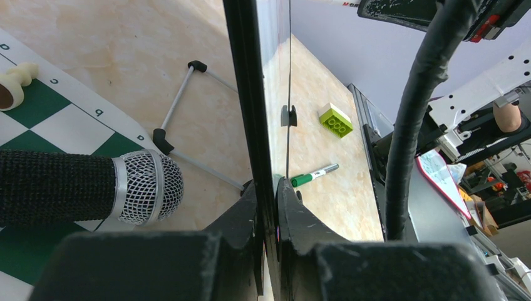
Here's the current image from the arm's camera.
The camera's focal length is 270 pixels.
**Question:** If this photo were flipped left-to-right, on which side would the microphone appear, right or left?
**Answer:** right

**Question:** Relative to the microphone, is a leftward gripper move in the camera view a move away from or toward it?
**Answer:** toward

